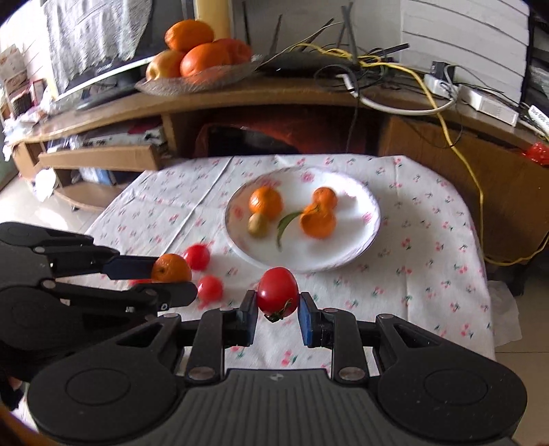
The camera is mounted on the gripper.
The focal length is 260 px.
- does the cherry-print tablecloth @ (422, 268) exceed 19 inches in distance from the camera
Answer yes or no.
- No
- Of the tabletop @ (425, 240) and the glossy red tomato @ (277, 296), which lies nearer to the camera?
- The glossy red tomato
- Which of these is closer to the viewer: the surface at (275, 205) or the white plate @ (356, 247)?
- The white plate @ (356, 247)
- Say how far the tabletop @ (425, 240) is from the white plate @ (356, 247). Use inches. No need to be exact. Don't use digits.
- Four inches
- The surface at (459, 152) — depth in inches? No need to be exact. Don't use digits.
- Twelve inches
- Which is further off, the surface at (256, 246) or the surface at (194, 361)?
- The surface at (256, 246)
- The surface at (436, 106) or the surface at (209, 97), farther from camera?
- The surface at (209, 97)
